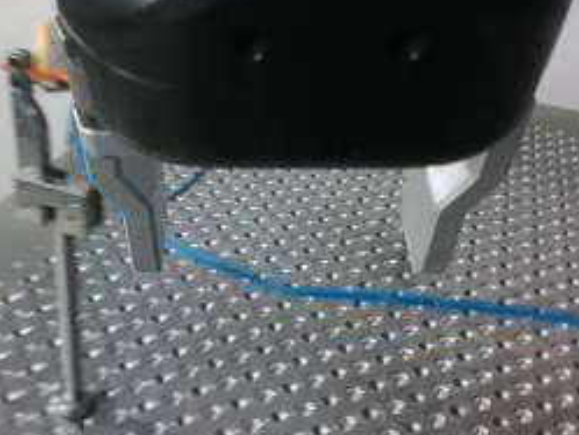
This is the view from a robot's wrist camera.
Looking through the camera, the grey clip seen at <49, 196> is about 25.4 centimeters away.
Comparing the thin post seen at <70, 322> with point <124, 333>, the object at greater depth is point <124, 333>.
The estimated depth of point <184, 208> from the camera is 48.1 centimeters.
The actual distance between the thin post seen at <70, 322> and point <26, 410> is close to 5.8 centimeters.
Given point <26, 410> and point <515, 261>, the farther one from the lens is point <515, 261>.
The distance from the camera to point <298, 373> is 36.3 centimeters.
